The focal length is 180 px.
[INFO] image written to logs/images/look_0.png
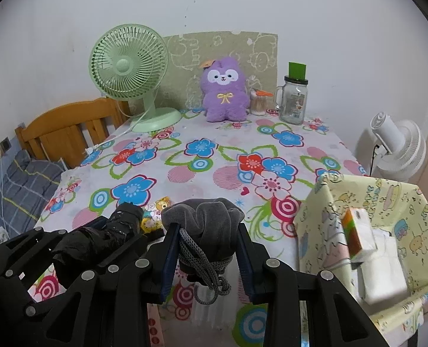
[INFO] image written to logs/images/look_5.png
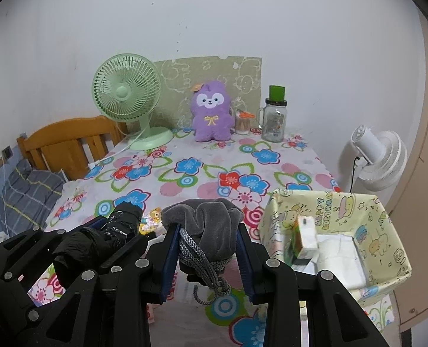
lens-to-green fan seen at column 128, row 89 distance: 16.6 inches.
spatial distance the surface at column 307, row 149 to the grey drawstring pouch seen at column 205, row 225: 21.9 inches.
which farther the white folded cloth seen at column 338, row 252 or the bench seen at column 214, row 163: The bench.
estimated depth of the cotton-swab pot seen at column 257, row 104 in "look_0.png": 21.2 inches.
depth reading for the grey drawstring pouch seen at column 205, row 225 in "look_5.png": 4.2 inches.
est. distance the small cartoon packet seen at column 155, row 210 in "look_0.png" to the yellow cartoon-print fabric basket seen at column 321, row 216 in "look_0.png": 7.9 inches.
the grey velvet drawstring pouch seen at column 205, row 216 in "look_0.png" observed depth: 4.3 inches.
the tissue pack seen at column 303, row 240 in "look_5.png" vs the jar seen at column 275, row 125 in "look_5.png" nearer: The tissue pack.
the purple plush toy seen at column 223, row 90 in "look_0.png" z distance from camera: 19.1 inches.
